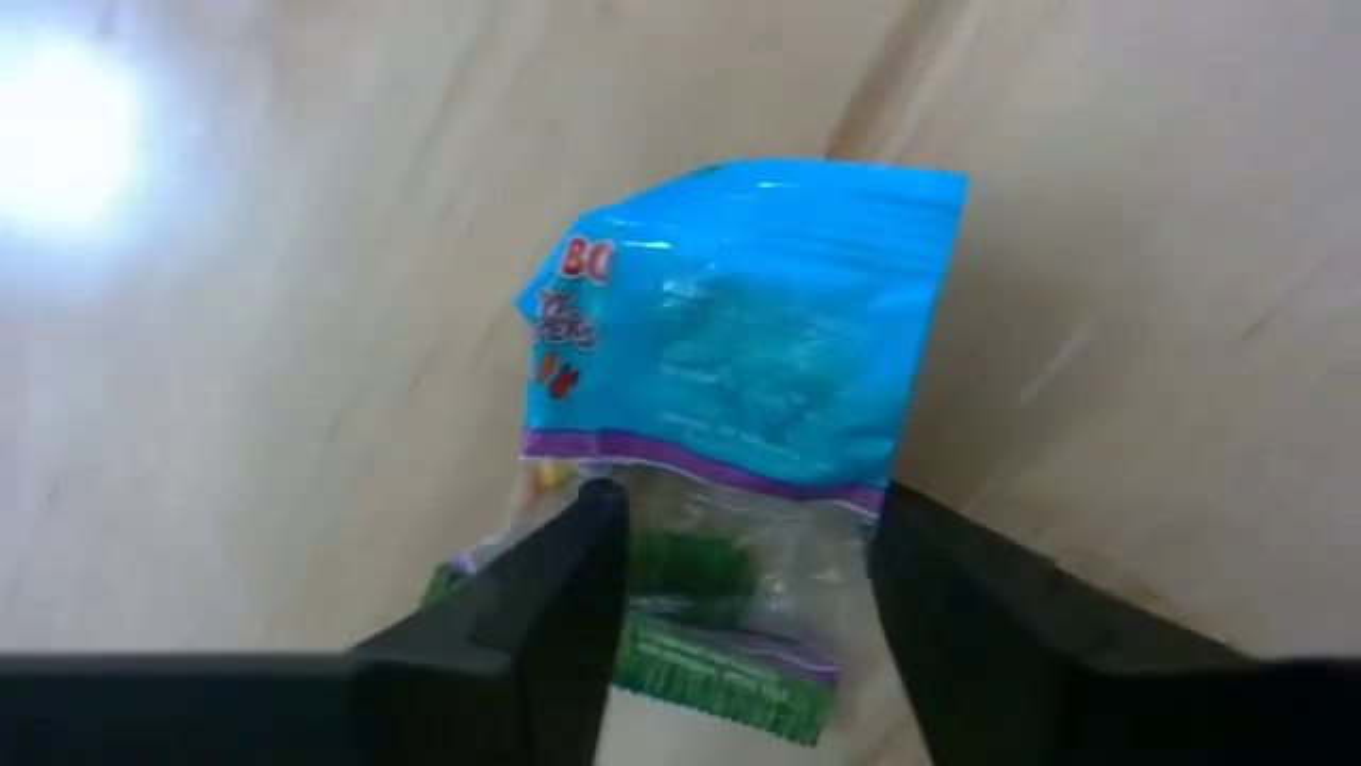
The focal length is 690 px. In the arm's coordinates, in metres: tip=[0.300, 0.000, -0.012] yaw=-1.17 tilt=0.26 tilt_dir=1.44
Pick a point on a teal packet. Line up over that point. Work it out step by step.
Teal packet: at (736, 405)
Where the gripper would land: (750, 509)
Offset right in the image ≈ 0.001 m
Offset up in the image ≈ 0.021 m
Image right, in the arm's axes = (cos(yaw), sin(yaw)) = (cos(-1.17), sin(-1.17)) = (0.390, -0.921)
Image up, in the arm's axes = (-sin(yaw), cos(yaw)) = (0.921, 0.390)
Move = offset right × image right + offset up × image up = 0.001 × (0.390, -0.921) + 0.021 × (0.921, 0.390) = (0.020, 0.007) m
Target = tip + move = (0.300, 0.000) + (0.020, 0.007) = (0.320, 0.007) m
Distance to move = √(0.020² + 0.007²) = 0.021 m
Lined up already (within 0.02 m)? 0.021 ≥ 0.02, so no
